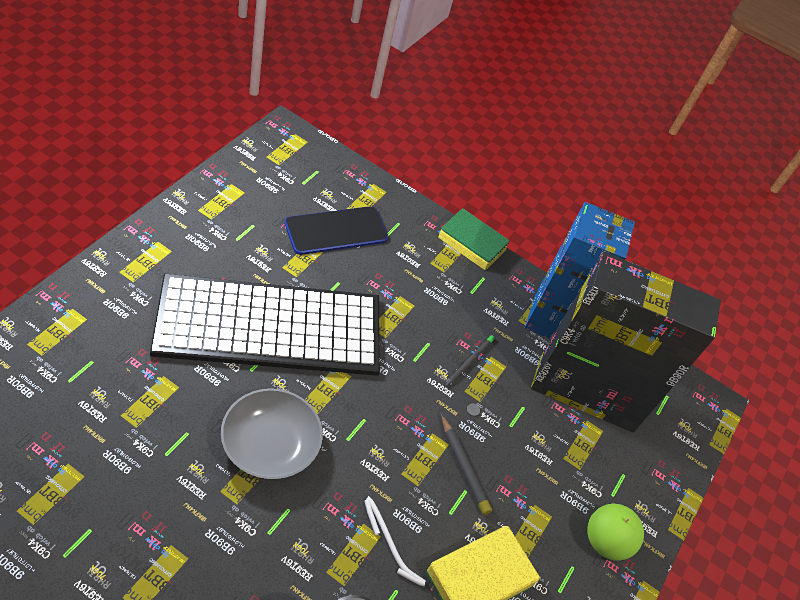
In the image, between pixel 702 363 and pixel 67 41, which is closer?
pixel 702 363

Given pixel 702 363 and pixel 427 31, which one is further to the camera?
pixel 427 31

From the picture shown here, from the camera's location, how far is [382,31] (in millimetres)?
2959

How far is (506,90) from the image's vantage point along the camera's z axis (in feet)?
9.515

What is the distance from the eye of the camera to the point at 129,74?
2.588 m

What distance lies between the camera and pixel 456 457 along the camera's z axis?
1.121 m

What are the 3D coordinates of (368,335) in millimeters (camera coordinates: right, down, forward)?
(-43, 49, 1196)

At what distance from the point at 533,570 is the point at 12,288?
60.74 inches

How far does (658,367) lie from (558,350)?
0.417 feet

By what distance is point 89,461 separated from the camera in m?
1.029

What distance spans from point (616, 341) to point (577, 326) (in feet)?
0.169

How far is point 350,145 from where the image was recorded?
8.508 feet

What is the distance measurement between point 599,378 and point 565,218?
1.499 meters

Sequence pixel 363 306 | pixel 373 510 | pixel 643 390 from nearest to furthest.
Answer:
pixel 373 510 < pixel 643 390 < pixel 363 306

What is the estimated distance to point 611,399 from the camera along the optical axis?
117.1 cm

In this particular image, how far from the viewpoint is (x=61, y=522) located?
38.58 inches

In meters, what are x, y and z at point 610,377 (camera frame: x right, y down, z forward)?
(0.276, 0.102, 1.139)
